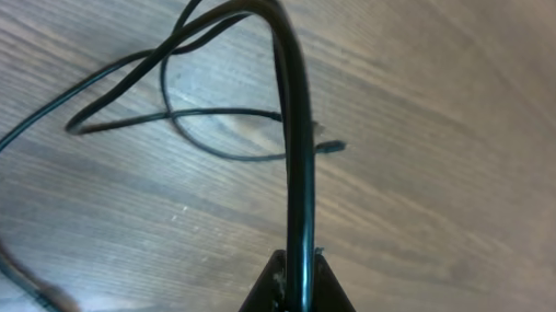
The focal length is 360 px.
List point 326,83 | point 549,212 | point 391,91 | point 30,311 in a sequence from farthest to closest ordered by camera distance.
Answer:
point 549,212, point 391,91, point 326,83, point 30,311

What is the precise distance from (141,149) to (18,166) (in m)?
0.076

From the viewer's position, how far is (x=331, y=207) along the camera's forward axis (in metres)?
0.361

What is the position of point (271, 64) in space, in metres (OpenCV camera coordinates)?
(-0.005, -0.082, 0.314)

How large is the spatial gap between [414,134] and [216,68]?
0.781ft

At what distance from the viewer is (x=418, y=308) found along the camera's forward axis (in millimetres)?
438

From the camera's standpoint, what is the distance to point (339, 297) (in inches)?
2.69

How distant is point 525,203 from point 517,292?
14.4 centimetres

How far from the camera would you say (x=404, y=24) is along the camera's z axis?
0.376m

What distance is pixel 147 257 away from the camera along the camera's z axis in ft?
0.953

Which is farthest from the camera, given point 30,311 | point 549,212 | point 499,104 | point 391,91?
point 549,212

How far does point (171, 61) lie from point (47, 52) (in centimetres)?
7.9

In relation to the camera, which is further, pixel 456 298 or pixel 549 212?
pixel 549 212

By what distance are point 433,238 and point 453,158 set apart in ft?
0.340

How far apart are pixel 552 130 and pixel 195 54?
0.561 metres

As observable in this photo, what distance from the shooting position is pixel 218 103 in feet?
0.983

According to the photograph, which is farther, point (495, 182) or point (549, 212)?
point (549, 212)

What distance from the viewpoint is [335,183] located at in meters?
0.361

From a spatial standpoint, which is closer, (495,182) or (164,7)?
(164,7)

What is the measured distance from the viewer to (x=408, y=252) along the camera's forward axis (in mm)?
419

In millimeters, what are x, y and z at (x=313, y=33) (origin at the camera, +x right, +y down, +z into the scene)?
(34, -115, 329)

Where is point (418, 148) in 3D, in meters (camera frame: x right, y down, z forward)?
(0.165, -0.009, 0.406)

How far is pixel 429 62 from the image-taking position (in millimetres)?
398
